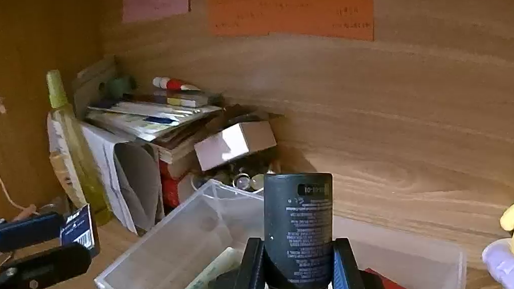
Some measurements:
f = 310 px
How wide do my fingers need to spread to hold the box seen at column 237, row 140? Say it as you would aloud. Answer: four centimetres
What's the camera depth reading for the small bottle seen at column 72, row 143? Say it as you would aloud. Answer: thirty-two centimetres
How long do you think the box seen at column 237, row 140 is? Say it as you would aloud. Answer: ten centimetres
